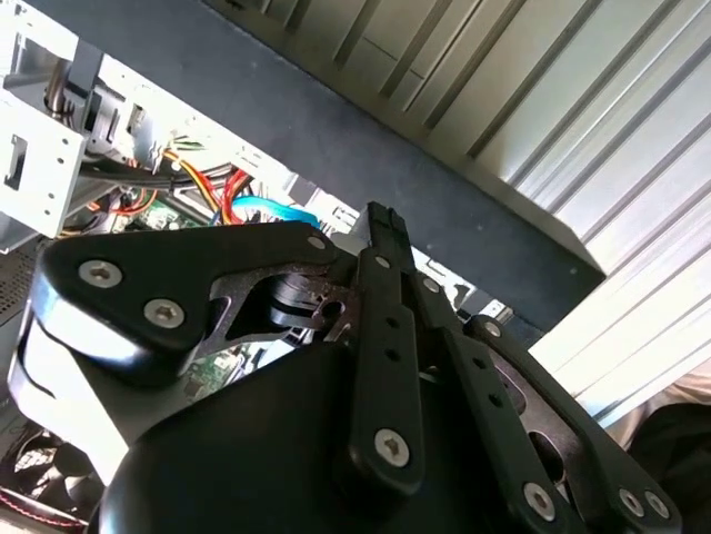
The point at (317, 213) and the point at (257, 76): which of them is farther from the lens?
the point at (317, 213)
What is the distance between the camera and the point at (667, 59)?
288 millimetres
Estimate the distance that separates the point at (257, 76) and the point at (317, 213).
57 millimetres
From the camera's point of view, is the point at (614, 218) or the point at (336, 478) farther away?
the point at (614, 218)
What is the depth value of the point at (359, 36)?
300 millimetres
Estimate depth: the point at (101, 116).
334 millimetres
Find the real distance, not the image one, between the point at (359, 36) and the point at (336, 478).
303 millimetres
